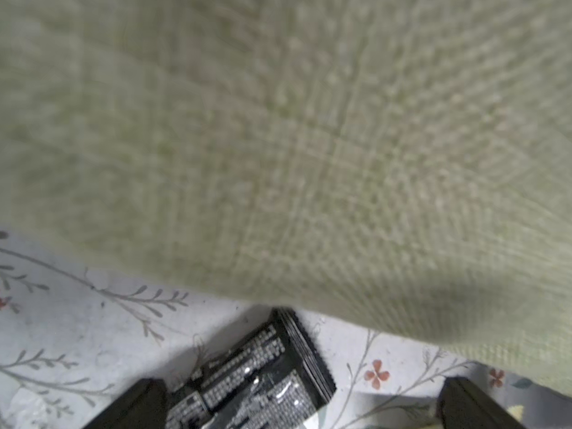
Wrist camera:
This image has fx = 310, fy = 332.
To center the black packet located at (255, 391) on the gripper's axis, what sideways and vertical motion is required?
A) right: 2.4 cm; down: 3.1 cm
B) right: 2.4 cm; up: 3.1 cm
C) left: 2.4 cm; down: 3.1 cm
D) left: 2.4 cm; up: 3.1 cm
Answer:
C)
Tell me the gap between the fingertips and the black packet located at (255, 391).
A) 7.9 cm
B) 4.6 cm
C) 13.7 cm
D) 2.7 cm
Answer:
B)
